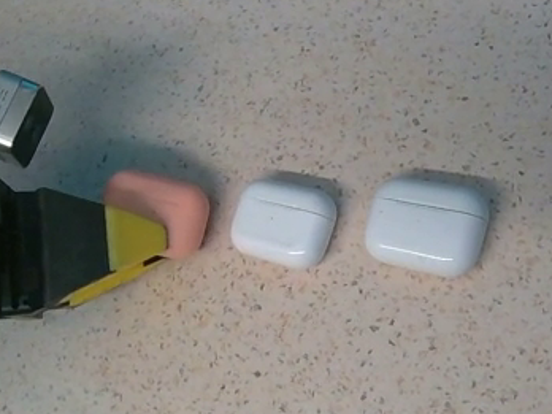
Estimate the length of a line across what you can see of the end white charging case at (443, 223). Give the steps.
True span ≈ 5.9 cm
Opposite edges: (369, 208), (486, 233)
Apparent span = √((486 − 369)² + (233 − 208)²) = 120 px
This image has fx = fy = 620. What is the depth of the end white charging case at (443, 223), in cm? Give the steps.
Depth = focal length × true span ÷ apparent span = 620 × 5.9 ÷ 120 = 30.5 cm
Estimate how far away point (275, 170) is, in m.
0.37
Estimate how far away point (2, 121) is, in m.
0.32
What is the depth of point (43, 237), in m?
0.31
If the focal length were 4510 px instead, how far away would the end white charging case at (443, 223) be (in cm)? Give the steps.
Depth = focal length × true span ÷ apparent span = 4510 × 5.9 ÷ 120 = 221.7 cm
